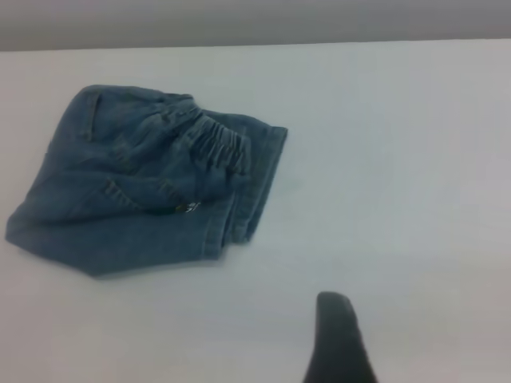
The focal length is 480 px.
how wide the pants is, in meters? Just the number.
0.258
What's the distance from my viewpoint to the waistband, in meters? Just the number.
0.527
